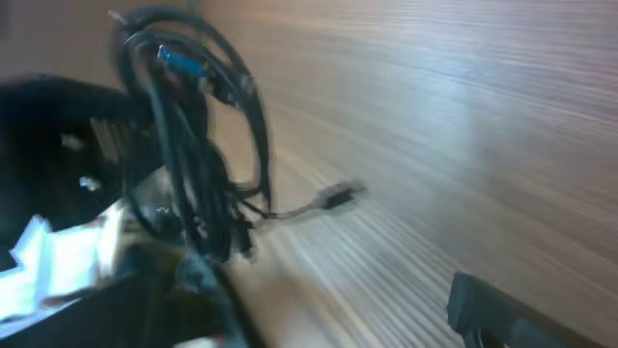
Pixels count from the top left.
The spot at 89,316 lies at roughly 2.6 inches from the camera.
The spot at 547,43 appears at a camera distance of 7.1 inches.
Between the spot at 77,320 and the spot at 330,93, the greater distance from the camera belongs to the spot at 330,93.
